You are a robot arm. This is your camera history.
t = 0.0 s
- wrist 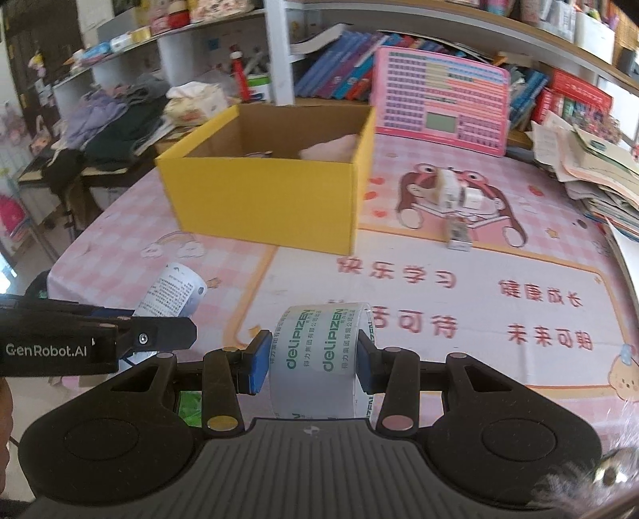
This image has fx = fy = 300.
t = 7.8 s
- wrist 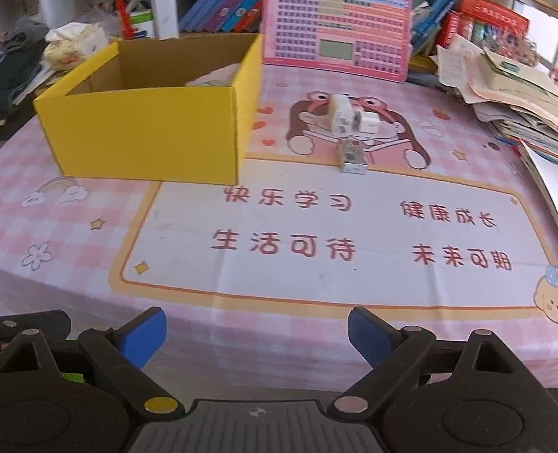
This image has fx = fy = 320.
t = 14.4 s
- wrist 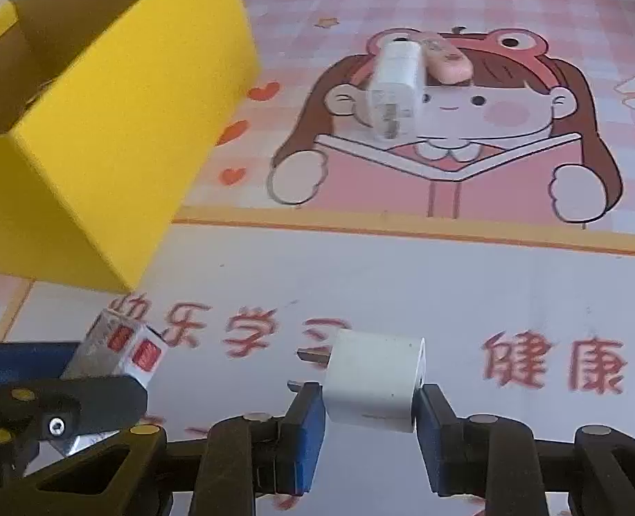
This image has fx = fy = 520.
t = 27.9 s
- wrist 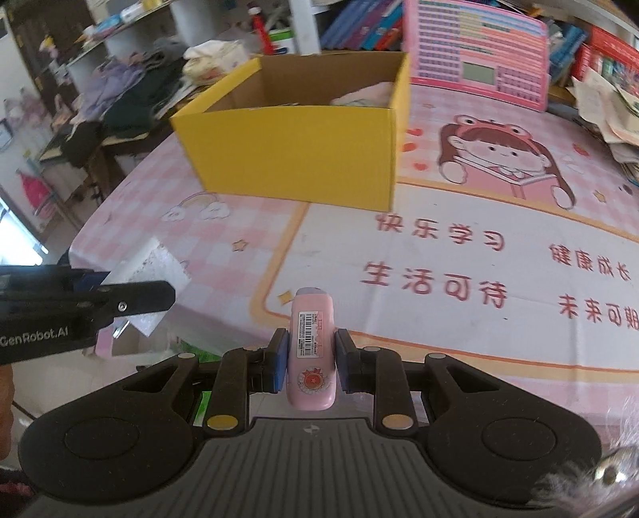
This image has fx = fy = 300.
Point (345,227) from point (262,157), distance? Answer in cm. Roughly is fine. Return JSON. {"result_cm": 11}
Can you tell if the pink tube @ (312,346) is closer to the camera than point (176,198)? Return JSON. {"result": true}
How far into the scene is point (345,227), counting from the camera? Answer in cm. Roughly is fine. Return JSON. {"result_cm": 30}
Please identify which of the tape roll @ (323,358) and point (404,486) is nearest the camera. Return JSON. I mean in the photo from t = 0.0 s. {"result": "point (404,486)"}
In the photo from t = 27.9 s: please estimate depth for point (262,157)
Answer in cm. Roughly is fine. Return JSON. {"result_cm": 29}
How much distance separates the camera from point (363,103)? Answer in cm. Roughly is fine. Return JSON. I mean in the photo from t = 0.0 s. {"result_cm": 66}
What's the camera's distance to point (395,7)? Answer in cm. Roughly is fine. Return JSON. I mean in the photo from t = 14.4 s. {"result_cm": 43}
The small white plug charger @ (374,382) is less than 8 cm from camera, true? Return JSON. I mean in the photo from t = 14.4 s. {"result": false}
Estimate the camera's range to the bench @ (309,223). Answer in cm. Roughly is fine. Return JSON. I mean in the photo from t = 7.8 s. {"result_cm": 33}
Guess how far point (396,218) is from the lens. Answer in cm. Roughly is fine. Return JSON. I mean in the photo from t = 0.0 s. {"result_cm": 39}
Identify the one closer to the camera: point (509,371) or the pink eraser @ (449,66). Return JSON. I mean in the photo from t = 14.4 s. {"result": "point (509,371)"}
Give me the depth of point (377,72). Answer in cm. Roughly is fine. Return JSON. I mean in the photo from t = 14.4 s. {"result_cm": 29}
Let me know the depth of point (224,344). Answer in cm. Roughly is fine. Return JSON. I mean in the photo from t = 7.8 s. {"result_cm": 26}
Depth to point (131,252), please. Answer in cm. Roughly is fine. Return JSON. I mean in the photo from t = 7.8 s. {"result_cm": 29}
